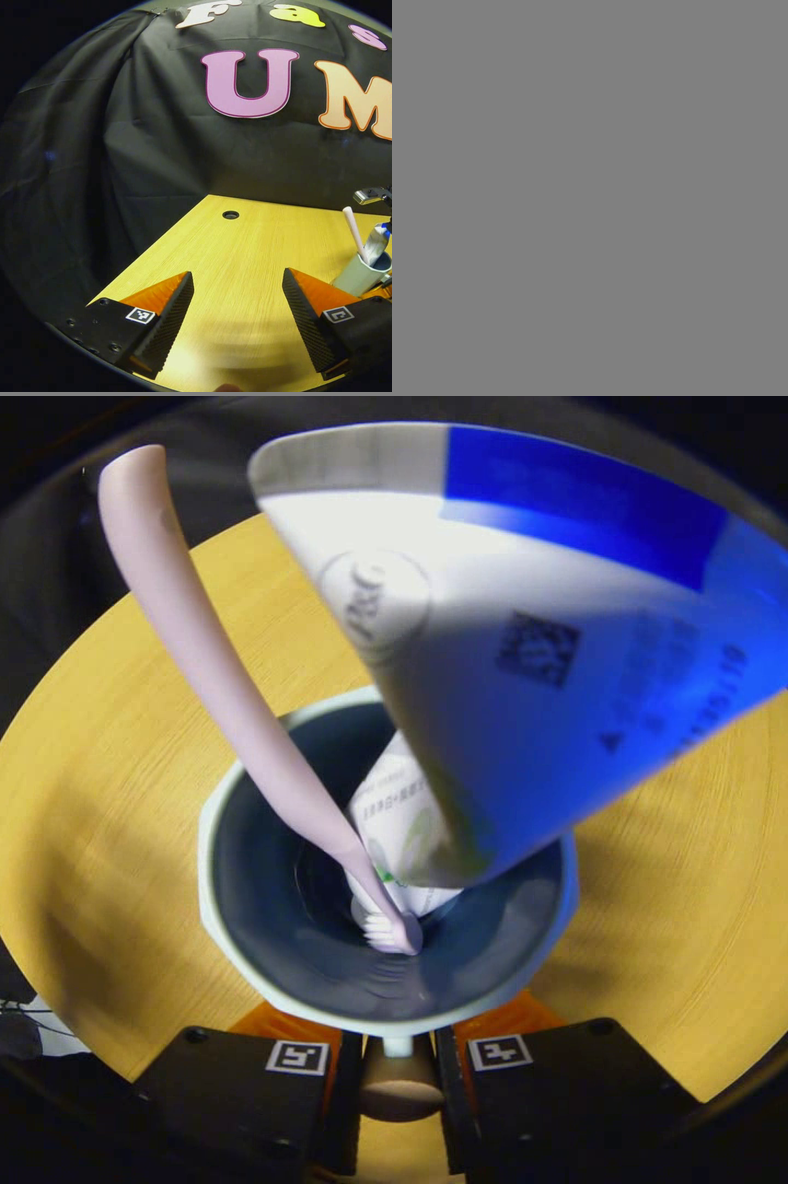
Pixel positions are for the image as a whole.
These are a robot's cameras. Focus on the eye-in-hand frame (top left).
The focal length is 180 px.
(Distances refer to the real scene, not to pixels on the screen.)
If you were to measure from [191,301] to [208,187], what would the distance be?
1.576ft

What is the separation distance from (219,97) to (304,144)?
321 millimetres

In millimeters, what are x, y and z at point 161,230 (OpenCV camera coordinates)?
(-162, 174, 769)

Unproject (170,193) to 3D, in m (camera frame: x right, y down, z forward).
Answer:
(-0.100, -0.011, 0.679)

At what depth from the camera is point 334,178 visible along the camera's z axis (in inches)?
17.59

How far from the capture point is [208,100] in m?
0.49

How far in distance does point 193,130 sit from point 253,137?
0.674 ft

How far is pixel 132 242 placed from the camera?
2.804ft

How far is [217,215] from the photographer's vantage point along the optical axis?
55.0 centimetres

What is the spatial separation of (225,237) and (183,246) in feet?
0.38

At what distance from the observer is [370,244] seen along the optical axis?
149 mm

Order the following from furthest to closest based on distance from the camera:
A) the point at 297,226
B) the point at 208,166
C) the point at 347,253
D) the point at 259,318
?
the point at 208,166 > the point at 297,226 > the point at 347,253 > the point at 259,318

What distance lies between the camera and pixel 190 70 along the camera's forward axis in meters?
0.45

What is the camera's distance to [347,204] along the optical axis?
0.46 metres

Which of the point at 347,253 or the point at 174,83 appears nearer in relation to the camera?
the point at 347,253

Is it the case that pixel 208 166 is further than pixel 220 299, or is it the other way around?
pixel 208 166

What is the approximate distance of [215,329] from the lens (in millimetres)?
197
